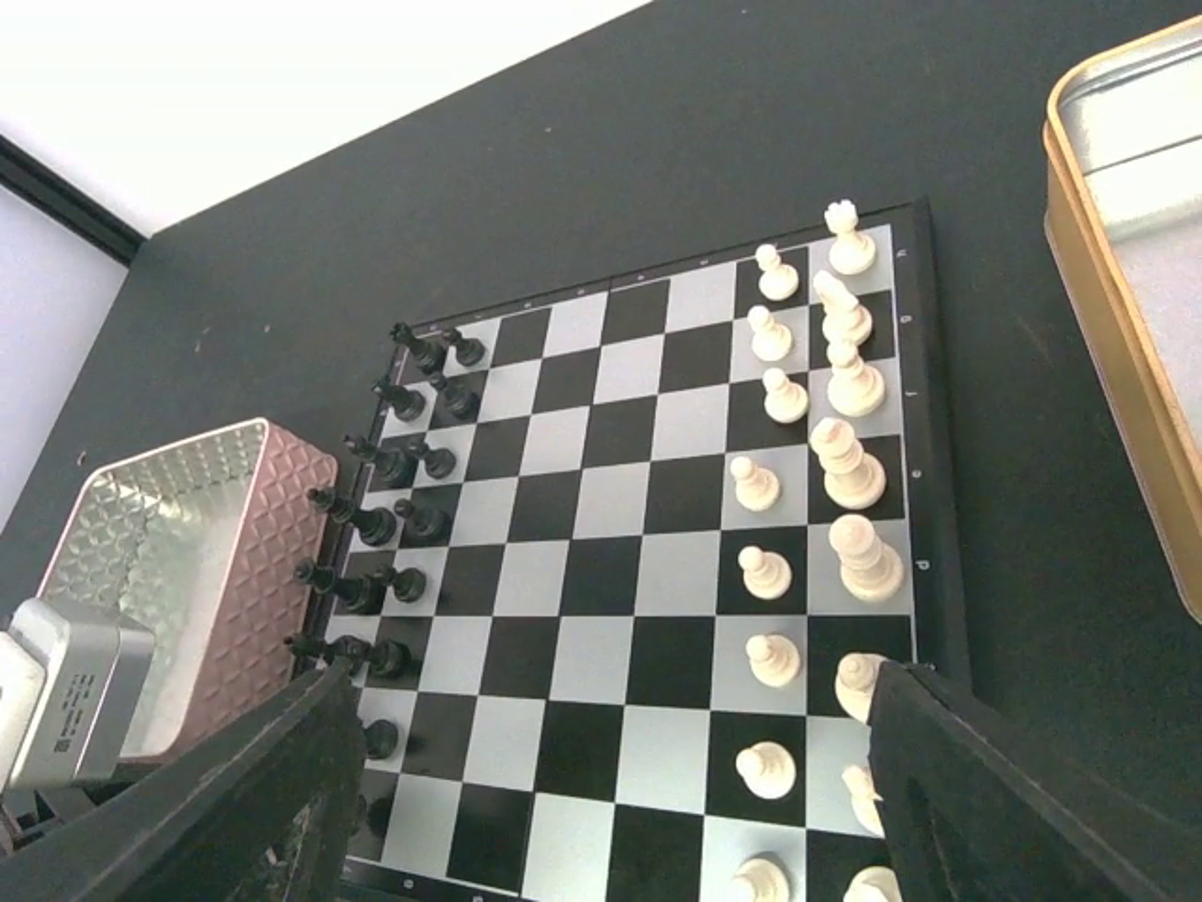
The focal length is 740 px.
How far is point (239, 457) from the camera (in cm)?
43.8
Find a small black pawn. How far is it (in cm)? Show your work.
Pixel: (406, 403)
Opposite edges: (381, 377), (418, 414)
Apparent size = √((418 − 381)² + (414 − 377)²) = 52 px
Physical size ≈ 2.6 cm
Depth = focal length × physical size / apparent size = 740 × 2.6 / 52 = 37.0 cm
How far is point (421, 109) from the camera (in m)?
0.580
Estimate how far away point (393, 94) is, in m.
0.607
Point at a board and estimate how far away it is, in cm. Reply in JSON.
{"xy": [577, 703], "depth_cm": 26.5}
